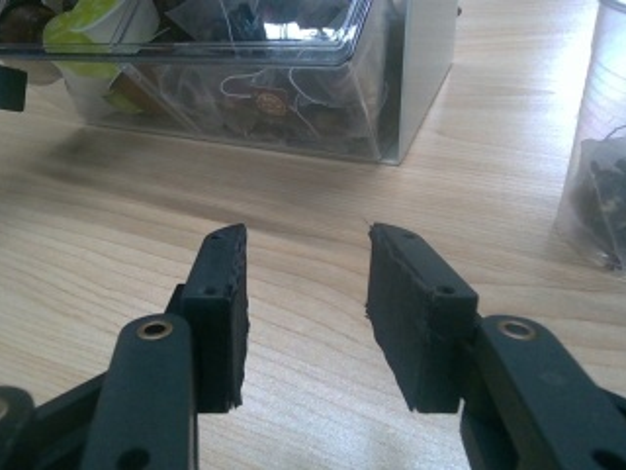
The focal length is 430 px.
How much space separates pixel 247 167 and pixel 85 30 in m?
0.116

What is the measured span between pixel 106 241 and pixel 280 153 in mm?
113

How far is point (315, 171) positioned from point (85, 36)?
150mm

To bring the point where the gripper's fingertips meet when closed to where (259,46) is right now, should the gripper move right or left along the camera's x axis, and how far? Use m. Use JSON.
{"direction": "left", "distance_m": 0.021}

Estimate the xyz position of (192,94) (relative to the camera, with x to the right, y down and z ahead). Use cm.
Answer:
(-6.5, -7.5, 22.3)

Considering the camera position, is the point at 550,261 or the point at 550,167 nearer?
the point at 550,261

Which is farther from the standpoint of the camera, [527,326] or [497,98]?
[497,98]

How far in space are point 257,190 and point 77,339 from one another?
4.60 inches

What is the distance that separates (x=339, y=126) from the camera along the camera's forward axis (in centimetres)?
20.6

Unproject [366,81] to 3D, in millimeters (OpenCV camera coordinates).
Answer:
(23, -66, 185)

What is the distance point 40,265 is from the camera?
218 millimetres

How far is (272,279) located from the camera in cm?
19.0

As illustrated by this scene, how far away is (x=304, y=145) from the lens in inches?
9.37

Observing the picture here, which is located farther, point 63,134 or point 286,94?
point 63,134

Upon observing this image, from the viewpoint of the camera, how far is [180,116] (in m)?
0.255

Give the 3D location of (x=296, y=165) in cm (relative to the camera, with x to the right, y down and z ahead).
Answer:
(-1.0, -4.0, 24.8)

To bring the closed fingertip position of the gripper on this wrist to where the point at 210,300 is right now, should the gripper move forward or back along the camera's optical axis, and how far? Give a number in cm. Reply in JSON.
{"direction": "back", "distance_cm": 4.2}

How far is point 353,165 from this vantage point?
240 millimetres

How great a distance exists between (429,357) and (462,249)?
118 millimetres

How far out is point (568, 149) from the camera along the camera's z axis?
0.223 meters

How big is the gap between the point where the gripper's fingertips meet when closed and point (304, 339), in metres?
0.063

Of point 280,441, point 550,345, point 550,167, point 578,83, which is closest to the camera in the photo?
point 550,345

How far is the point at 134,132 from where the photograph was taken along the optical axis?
0.309 meters

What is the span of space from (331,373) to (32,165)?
0.278m

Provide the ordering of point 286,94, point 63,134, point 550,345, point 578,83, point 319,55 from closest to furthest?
point 550,345, point 319,55, point 286,94, point 578,83, point 63,134

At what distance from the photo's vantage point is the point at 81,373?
0.547 ft

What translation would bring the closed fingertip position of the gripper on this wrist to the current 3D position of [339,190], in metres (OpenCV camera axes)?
(0.015, -0.030, 0.114)
